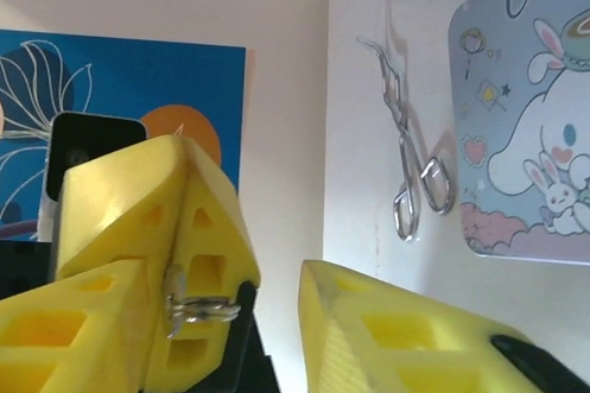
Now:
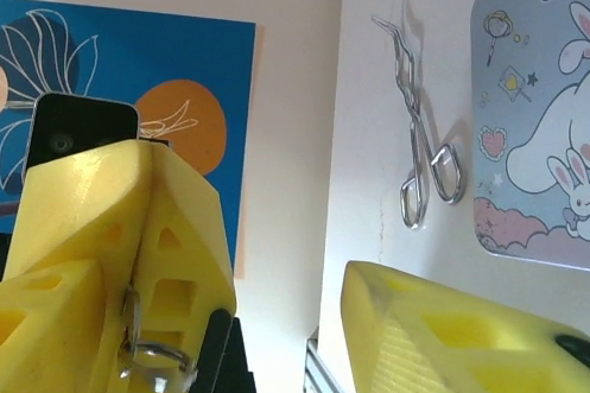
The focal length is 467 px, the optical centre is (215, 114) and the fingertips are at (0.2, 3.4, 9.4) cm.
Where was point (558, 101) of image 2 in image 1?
[529, 109]
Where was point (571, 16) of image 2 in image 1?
[535, 31]
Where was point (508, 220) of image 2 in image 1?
[492, 221]
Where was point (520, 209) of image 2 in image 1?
[502, 211]
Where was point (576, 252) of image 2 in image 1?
[554, 246]
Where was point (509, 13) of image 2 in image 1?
[482, 30]
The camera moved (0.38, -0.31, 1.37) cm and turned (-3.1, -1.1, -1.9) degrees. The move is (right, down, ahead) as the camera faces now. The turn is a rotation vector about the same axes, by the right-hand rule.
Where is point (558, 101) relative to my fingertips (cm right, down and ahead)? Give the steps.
Match in image 1: (529, 109)
Lens distortion: small
Corrected for the turn = (529, 109) rotated by (3.1, 1.1, 1.9) degrees = (543, 94)
Parallax in x = 543 - 558 = -15 px
Pixels from centre = 543 - 215 = 328 px
Depth = (focal length × move right - pixels from centre × move ahead) / parallax = (467 × 0.38 - 328 × 1.37) / (-15) = (177.46 - 449.36) / (-15) = -271.9 / (-15) = 18.1 cm
Right of the camera ≈ 13.5 cm
Down from the camera ≈ -0.5 cm
Offset = (right, down, depth) - fingertips = (13.5, -0.5, 18.1) - (0.2, 3.4, 9.4) = (13.3, -3.9, 8.7) cm
Between the fingers? no
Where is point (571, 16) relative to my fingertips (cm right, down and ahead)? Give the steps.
Match in image 1: (535, 31)
Lens distortion: small
Corrected for the turn = (535, 31) rotated by (3.1, 1.1, 1.9) degrees = (555, 14)
Parallax in x = 555 - 571 = -16 px
Pixels from centre = 555 - 215 = 340 px
Depth = (focal length × move right - pixels from centre × move ahead) / parallax = (467 × 0.38 - 340 × 1.37) / (-16) = (177.46 - 465.8) / (-16) = -288.34 / (-16) = 18.0 cm
Right of the camera ≈ 13.9 cm
Down from the camera ≈ -3.9 cm
Offset = (right, down, depth) - fingertips = (13.9, -3.9, 18.0) - (0.2, 3.4, 9.4) = (13.7, -7.3, 8.6) cm
Between the fingers? no
